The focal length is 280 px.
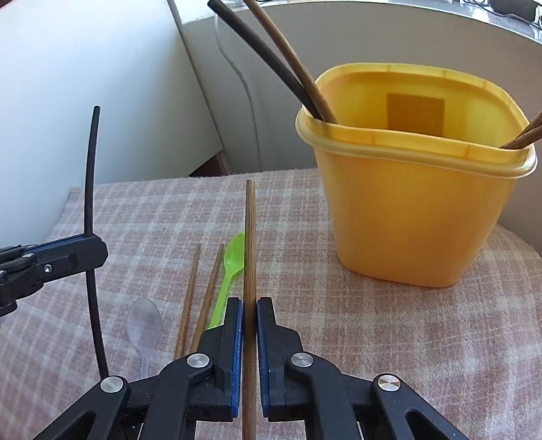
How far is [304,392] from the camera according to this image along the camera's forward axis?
67mm

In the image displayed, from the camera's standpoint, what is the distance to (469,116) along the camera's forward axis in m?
0.17

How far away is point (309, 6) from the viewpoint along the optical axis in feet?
0.90

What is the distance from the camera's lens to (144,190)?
36.7 centimetres

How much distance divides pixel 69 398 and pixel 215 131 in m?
0.59

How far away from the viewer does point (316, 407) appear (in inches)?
2.21

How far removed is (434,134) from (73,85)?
0.51 m

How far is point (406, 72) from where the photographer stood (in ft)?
0.58

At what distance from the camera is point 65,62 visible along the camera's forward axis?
311 millimetres

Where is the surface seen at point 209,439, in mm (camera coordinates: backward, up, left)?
(-153, -159, 41)

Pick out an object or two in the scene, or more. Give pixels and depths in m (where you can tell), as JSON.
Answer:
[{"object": "yellow tub", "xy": [414, 213], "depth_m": 0.144}, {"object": "brown chopstick", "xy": [249, 318]}]

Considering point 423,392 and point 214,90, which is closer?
point 423,392

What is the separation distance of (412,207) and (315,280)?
115 mm

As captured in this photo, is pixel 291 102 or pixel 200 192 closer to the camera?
pixel 200 192

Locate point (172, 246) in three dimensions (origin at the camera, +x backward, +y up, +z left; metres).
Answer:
(-0.288, -0.028, 0.106)

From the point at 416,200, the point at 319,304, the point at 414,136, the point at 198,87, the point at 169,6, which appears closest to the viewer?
the point at 414,136

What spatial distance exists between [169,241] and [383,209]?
0.23 meters

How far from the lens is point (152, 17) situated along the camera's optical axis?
1.264 ft
